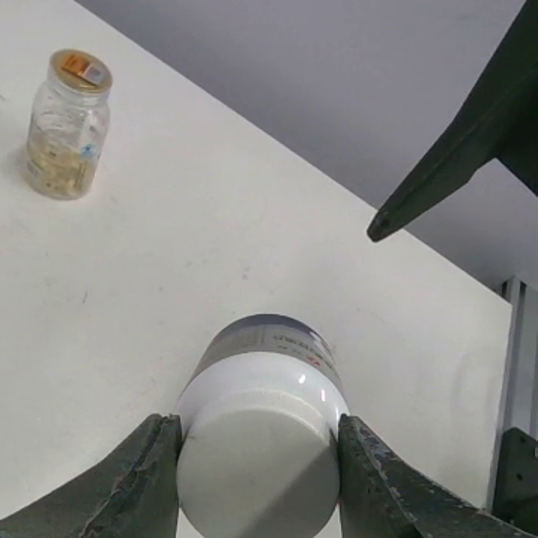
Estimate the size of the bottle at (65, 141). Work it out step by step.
Actual size ≈ 10.2 cm
Endpoints: (54, 197), (83, 53)
Apparent size = √((83 - 54)² + (197 - 53)²) = 147 px
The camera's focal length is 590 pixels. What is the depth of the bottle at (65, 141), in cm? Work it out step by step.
Distance from the camera = focal length × actual size / apparent size = 590 × 10.2 / 147 = 40.9 cm
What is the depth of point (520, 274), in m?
0.660
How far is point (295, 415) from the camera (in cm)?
13.4
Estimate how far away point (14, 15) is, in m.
0.508
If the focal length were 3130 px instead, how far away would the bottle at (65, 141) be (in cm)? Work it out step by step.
Distance from the camera = focal length × actual size / apparent size = 3130 × 10.2 / 147 = 217.2 cm
